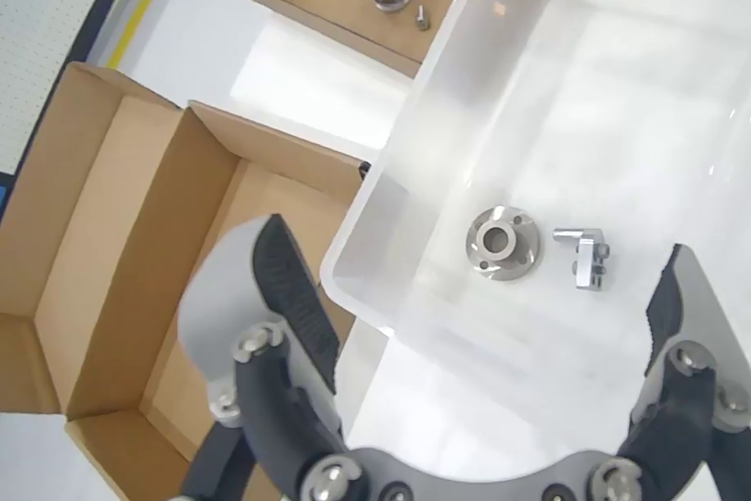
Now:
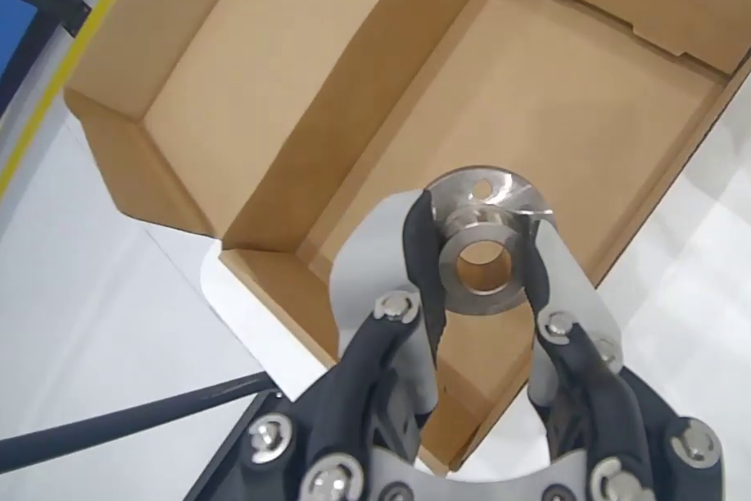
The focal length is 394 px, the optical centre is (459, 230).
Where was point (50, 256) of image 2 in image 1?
hidden
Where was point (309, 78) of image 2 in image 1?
[105, 280]
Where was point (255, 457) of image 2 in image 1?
on the gripper
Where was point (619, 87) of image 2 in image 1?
[323, 235]
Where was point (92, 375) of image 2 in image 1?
out of view
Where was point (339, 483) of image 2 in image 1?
on the gripper
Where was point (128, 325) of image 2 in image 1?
hidden
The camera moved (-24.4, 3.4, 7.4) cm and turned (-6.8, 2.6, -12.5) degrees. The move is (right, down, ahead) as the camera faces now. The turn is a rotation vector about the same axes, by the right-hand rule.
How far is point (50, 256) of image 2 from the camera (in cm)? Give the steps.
Match in image 1: hidden, so can't triangulate
Estimated depth ≈ 116.2 cm
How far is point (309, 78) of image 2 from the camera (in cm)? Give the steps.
Match in image 1: (105, 280)
Lens distortion: too large to triangulate
Estimated depth ≈ 26.0 cm
